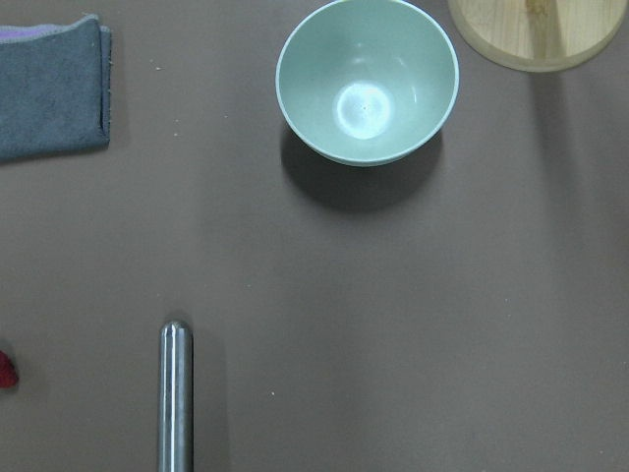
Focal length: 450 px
### Depth to the spot at column 513, row 81, please. (Unit: mm) No need to be exact.
381

### Tell me how far into the scene the spot at column 498, row 94 sits, measured from the camera. (Unit: mm) No need to be exact.
380

### Estimate the true distance between the spot at column 265, row 196 and the spot at column 200, row 317. (Unit: mm) No need to be exact.
112

### What's the distance to the spot at column 83, row 182 from the camera position (mm)? No need to be exact.
397

